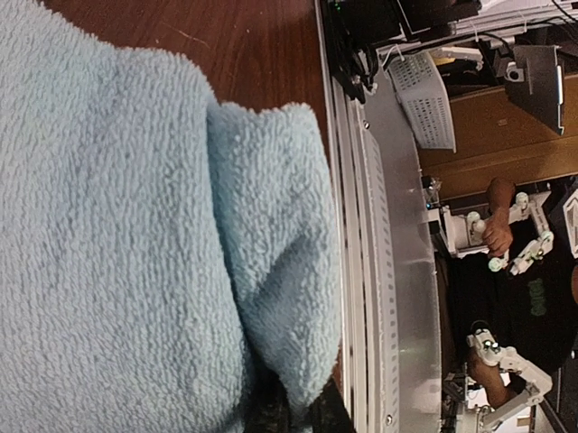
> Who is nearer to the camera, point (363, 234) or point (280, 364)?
point (280, 364)
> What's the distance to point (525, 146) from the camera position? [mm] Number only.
1878
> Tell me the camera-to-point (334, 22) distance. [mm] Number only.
272
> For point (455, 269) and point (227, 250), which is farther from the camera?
point (455, 269)
